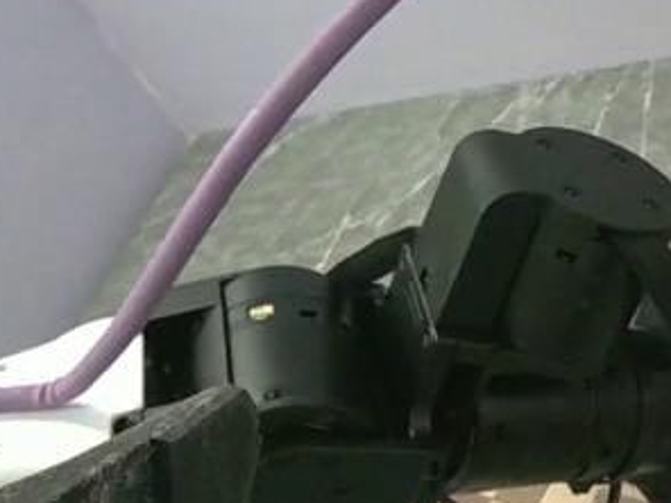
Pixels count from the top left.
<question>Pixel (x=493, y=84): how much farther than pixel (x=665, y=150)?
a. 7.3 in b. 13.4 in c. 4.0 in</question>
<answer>a</answer>
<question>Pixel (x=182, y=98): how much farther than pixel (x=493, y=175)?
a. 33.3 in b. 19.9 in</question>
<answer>a</answer>
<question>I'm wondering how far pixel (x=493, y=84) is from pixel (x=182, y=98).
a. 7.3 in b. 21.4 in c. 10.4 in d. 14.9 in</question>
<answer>d</answer>
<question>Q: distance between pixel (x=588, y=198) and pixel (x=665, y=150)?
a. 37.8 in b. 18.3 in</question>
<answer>b</answer>
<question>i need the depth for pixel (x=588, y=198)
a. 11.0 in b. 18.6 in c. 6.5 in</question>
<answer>a</answer>
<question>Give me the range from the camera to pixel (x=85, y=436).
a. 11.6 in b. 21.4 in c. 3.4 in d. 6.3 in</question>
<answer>a</answer>
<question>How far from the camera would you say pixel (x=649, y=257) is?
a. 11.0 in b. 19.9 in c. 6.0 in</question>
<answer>a</answer>
